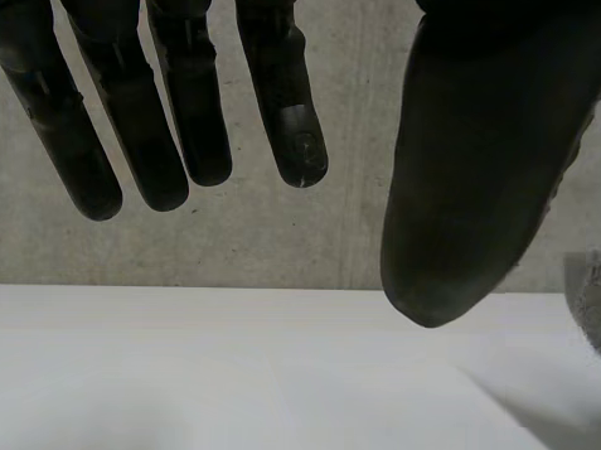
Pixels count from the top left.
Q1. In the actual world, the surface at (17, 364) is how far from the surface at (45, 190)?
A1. About 10.1 inches apart.

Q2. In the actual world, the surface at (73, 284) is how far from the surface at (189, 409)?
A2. About 12.8 inches apart.

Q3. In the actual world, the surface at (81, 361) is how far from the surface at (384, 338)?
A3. About 11.9 inches apart.

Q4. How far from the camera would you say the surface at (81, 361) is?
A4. The camera is 16.4 inches from the surface at (81, 361).

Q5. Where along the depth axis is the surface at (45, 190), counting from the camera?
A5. Maybe 23.1 inches.

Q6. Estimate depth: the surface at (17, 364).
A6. Its depth is about 15.7 inches.

